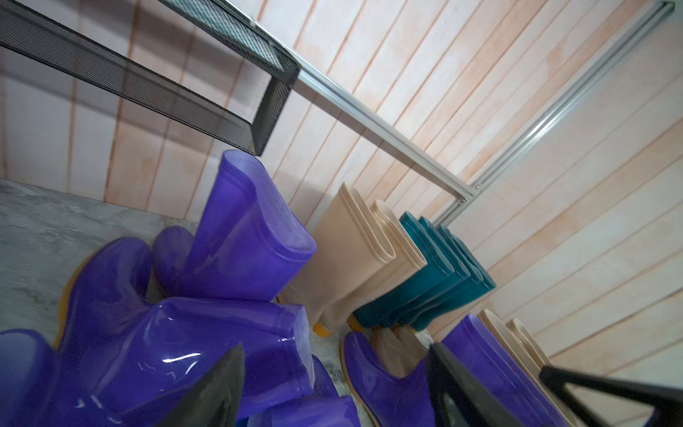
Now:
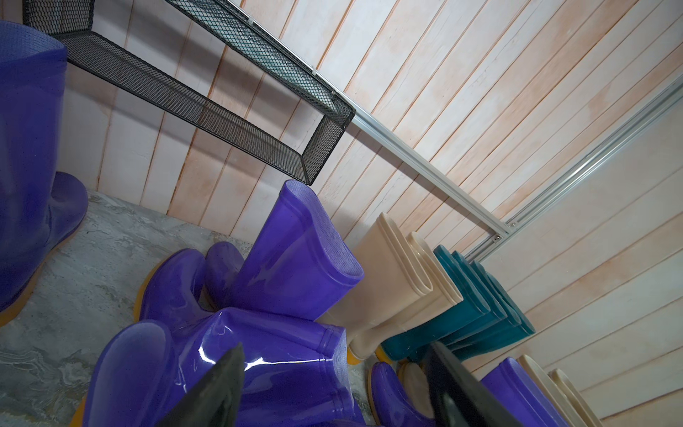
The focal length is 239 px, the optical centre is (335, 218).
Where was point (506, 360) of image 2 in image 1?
[467, 316]
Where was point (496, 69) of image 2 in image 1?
[457, 21]
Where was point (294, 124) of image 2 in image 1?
[240, 88]
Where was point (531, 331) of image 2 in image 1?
[493, 286]
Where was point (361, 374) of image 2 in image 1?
[334, 345]
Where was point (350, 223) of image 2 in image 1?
[316, 196]
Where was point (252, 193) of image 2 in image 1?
[202, 170]
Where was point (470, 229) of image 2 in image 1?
[437, 194]
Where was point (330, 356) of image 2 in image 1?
[289, 335]
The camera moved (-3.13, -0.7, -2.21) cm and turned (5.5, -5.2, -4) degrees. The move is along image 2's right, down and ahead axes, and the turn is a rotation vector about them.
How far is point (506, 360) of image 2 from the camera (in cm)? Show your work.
Same point in image 1: (467, 316)
Lens distortion: small, but non-square pixels can throw off triangulation
Depth by eye ≈ 35.9 cm
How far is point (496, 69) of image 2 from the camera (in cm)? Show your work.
Same point in image 1: (457, 21)
Lens distortion: small, but non-square pixels can throw off triangulation
Depth by eye ≈ 50.3 cm
